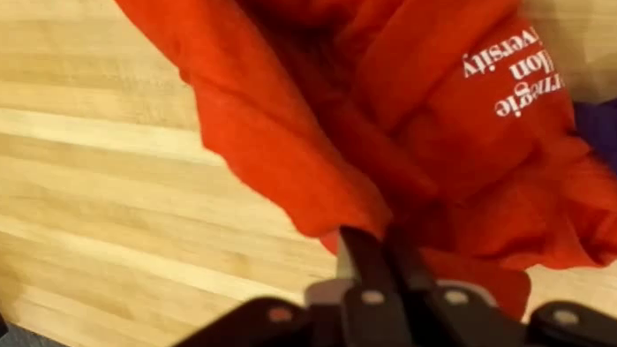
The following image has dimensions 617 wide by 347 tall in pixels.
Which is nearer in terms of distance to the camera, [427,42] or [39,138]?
[427,42]

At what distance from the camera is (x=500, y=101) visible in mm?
272

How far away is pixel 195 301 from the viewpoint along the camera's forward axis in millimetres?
557

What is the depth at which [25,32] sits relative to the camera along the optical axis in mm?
465

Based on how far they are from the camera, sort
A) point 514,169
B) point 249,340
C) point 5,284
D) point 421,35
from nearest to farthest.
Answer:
point 249,340 → point 421,35 → point 514,169 → point 5,284

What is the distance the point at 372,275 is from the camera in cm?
13.8

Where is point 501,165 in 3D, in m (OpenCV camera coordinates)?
(0.083, -0.003, 0.285)

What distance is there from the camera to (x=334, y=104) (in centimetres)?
29.0

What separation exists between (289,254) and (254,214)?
38 mm

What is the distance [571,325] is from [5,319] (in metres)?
0.834

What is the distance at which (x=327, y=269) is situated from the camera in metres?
0.448

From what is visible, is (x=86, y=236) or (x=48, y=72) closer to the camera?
(x=48, y=72)

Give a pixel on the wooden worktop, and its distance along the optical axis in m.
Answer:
(79, 184), 0.545 m

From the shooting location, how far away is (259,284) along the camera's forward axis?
1.634 feet

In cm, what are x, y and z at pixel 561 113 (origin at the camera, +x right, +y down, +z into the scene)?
(10.5, -2.5, 28.0)

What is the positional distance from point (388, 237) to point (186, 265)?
39.8cm

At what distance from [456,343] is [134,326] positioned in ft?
1.892

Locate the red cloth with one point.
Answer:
(421, 86)

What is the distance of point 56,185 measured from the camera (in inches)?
22.25
